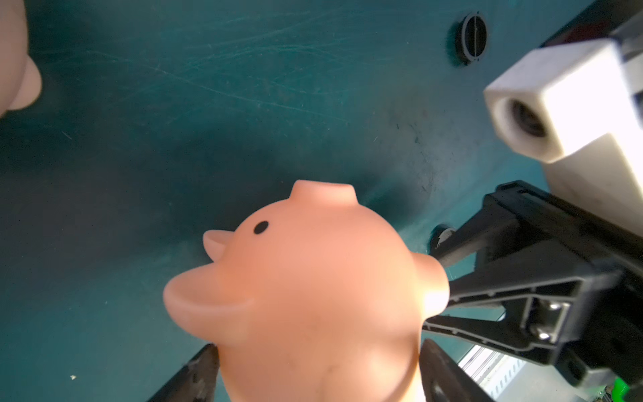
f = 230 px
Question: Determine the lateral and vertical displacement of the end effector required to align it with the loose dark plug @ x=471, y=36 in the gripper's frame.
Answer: right: 13.1 cm and up: 12.4 cm

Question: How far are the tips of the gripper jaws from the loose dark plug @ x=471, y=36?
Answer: ~24.9 cm

